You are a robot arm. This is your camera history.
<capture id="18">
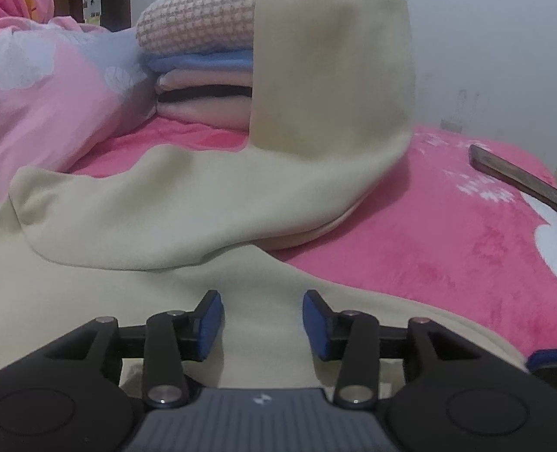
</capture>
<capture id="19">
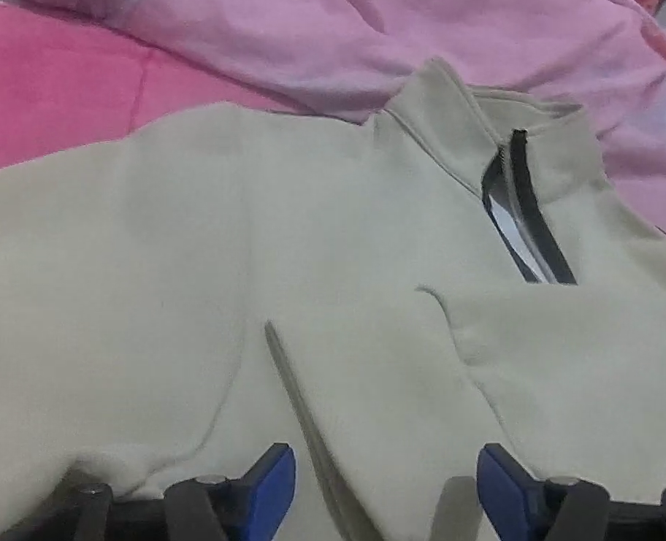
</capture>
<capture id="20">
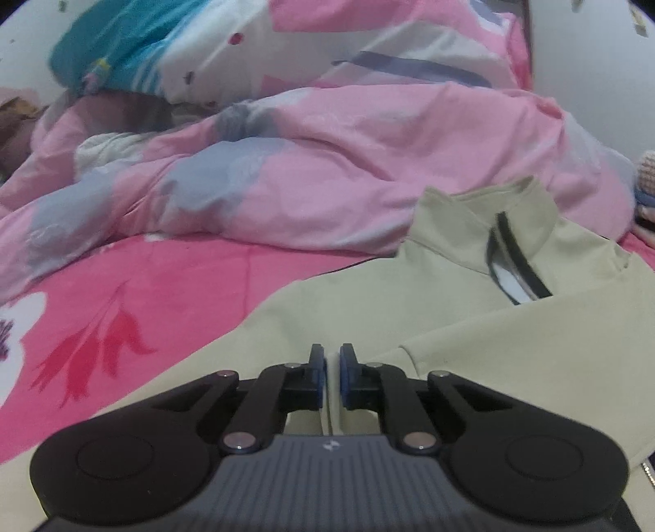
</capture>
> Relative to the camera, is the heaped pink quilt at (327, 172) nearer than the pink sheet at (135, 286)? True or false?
false
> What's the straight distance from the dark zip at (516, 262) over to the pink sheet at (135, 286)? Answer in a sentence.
As the crow flies, the dark zip at (516, 262) to the pink sheet at (135, 286) is 39.4cm.
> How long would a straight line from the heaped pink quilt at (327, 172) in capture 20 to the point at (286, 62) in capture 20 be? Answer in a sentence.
A straight line from the heaped pink quilt at (327, 172) in capture 20 to the point at (286, 62) in capture 20 would be 23.0cm long.
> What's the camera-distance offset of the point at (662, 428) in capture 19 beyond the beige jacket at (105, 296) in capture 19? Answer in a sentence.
The point at (662, 428) in capture 19 is more remote from the camera than the beige jacket at (105, 296) in capture 19 by 4.8cm.
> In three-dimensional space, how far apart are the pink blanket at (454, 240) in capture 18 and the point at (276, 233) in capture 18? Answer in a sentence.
The actual distance between the pink blanket at (454, 240) in capture 18 and the point at (276, 233) in capture 18 is close to 13.4cm.
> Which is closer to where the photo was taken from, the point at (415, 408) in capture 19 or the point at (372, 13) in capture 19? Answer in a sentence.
Comparing the point at (415, 408) in capture 19 and the point at (372, 13) in capture 19, the smaller distance from the camera belongs to the point at (415, 408) in capture 19.
